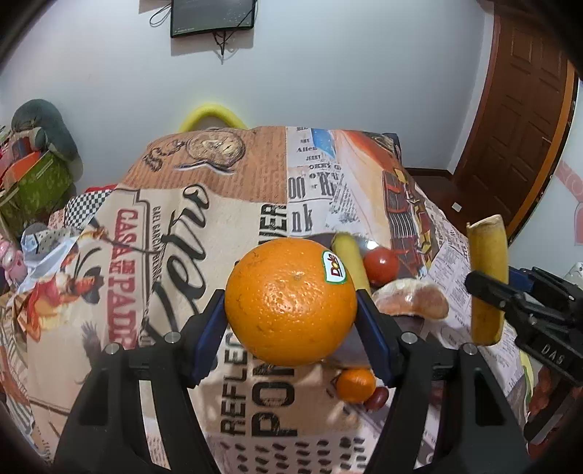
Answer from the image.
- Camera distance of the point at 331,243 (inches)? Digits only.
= 12
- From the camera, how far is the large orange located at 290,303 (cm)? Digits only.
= 9
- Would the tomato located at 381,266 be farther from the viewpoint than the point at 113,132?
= No
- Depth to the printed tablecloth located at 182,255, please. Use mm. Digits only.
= 255
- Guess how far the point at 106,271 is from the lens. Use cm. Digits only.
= 21
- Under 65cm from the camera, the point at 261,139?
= Yes
